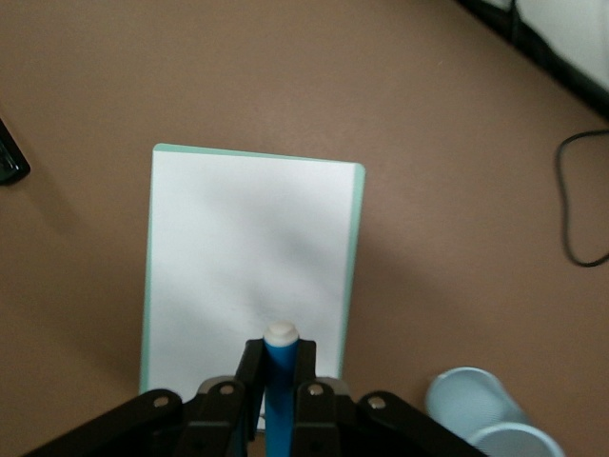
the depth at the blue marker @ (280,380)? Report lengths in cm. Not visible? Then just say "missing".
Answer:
Roughly 15.4 centimeters.
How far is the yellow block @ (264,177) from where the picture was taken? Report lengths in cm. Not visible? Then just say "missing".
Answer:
missing
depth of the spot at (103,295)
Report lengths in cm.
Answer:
Roughly 40.9 centimeters.
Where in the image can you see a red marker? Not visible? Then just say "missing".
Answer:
missing
